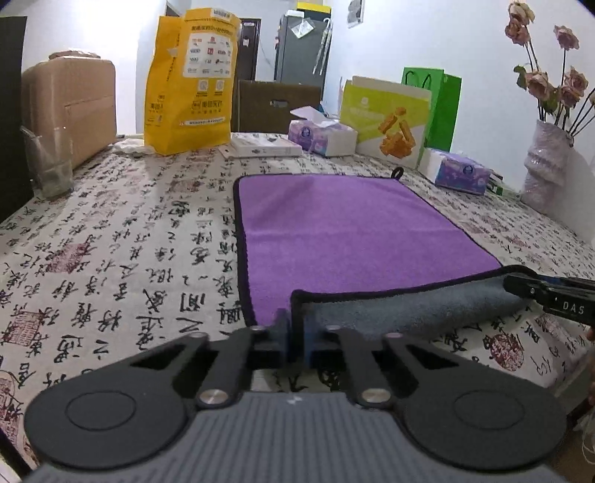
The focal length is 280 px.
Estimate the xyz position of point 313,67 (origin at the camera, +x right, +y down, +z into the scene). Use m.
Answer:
(0.199, -2.056, 2.686)

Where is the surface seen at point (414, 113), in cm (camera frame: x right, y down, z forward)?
(26.9, -30.5, 53.6)

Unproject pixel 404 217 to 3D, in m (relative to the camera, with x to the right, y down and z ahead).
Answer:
(0.140, -0.039, 0.340)

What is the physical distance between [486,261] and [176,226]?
35.1 centimetres

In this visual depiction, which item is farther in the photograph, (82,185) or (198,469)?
(82,185)

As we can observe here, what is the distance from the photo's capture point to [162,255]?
0.227 meters

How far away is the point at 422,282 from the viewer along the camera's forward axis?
0.228m

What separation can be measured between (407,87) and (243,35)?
179.06 inches

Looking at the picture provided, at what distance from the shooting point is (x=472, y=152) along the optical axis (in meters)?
0.900

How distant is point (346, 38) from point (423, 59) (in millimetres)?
1412

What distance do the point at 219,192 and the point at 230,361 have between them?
31.0 cm

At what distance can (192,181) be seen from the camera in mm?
382

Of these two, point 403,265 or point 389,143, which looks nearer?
point 403,265

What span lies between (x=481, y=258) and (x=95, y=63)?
773mm

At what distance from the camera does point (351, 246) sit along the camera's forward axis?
0.864ft

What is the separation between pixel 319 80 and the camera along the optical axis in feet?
9.112

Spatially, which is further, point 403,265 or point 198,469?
point 403,265

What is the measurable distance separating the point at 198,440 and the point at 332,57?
3.269m

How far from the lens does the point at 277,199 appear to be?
338mm

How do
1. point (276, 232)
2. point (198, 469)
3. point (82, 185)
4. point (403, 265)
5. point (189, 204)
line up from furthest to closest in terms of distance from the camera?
point (82, 185) → point (189, 204) → point (276, 232) → point (403, 265) → point (198, 469)

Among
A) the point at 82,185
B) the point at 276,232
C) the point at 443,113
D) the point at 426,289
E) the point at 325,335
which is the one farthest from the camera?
the point at 443,113

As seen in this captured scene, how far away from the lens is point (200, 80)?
439 mm

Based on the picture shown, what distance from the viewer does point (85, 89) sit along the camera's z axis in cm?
36.9
